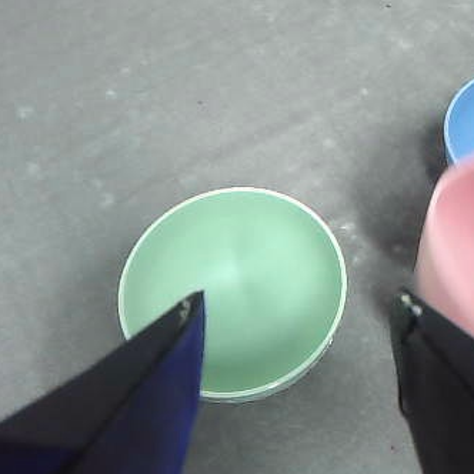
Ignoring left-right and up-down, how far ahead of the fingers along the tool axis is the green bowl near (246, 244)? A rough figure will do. 33 centimetres.
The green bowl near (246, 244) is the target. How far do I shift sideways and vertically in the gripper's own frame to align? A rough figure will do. Go 4 centimetres left and 15 centimetres down.
